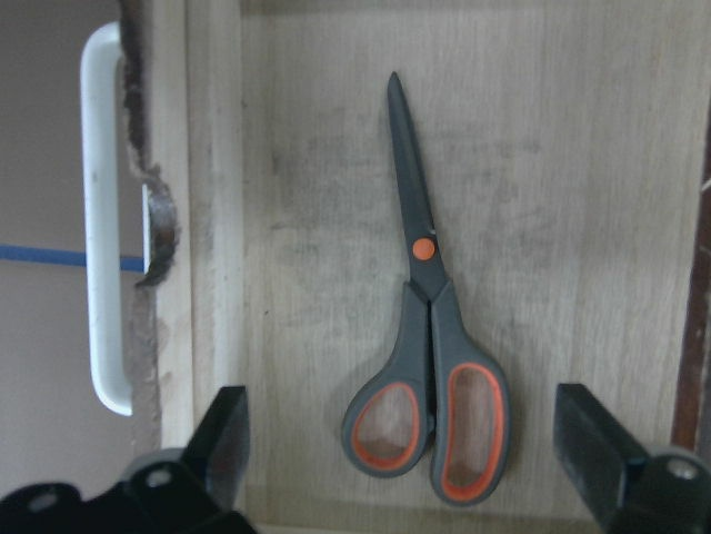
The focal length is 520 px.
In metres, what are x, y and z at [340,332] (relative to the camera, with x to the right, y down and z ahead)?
(-0.012, 0.032, 0.248)

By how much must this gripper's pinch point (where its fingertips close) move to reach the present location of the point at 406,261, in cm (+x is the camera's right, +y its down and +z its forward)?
(0.8, -4.0, 8.3)

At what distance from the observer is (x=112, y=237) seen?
0.221 metres

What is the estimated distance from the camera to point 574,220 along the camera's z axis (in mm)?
232

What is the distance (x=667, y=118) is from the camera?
224 mm

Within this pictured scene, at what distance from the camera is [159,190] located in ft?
0.630

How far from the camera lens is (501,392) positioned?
0.236m

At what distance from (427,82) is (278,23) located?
2.88 inches

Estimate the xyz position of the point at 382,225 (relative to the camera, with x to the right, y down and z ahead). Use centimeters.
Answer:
(0.8, -1.9, 24.1)

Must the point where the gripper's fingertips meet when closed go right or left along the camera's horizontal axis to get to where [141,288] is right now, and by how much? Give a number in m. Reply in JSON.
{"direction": "left", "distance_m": 0.091}

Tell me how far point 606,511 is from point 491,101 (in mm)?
173

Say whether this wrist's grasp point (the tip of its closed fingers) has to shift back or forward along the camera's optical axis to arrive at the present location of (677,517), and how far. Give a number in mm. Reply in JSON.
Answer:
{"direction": "back", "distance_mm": 78}

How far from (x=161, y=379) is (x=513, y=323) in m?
0.152

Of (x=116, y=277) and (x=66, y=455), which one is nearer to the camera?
(x=116, y=277)

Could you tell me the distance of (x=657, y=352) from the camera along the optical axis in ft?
0.767

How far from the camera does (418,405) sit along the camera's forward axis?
0.237 metres

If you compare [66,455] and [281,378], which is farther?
[66,455]

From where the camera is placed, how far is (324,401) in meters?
0.252

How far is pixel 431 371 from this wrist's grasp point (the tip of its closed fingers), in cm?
8.2

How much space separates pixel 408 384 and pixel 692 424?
0.131m

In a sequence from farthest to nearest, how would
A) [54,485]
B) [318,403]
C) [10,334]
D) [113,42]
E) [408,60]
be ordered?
[10,334] → [318,403] → [408,60] → [113,42] → [54,485]

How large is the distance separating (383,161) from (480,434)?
135 millimetres

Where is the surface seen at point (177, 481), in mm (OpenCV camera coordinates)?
(-35, 40, 97)

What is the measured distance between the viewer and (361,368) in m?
0.249

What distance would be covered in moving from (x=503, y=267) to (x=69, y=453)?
1.084ft

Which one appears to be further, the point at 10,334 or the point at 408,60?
the point at 10,334

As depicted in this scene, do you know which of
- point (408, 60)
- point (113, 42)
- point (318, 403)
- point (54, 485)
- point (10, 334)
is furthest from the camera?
point (10, 334)
